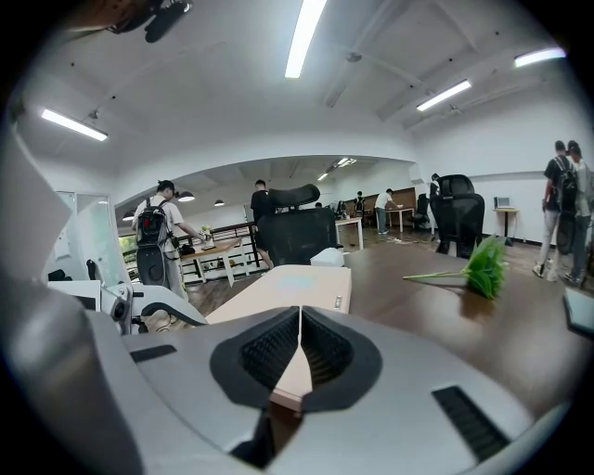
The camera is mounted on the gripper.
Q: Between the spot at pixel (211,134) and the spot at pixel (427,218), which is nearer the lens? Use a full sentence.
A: Of the spot at pixel (211,134) and the spot at pixel (427,218), the one nearer the lens is the spot at pixel (211,134).
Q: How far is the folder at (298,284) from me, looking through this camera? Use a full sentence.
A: The camera sees the folder at (298,284) at a depth of 34 centimeters.
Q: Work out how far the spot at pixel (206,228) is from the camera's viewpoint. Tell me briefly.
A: The spot at pixel (206,228) sits 176 centimeters from the camera.
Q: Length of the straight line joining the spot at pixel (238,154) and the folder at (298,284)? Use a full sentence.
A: The vector from the spot at pixel (238,154) to the folder at (298,284) has a length of 280 centimeters.
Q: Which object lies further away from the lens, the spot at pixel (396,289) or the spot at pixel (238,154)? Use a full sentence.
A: Looking at the spot at pixel (396,289) and the spot at pixel (238,154), the one further back is the spot at pixel (238,154).
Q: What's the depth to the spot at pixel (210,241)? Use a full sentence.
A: The distance from the camera to the spot at pixel (210,241) is 179 centimeters.
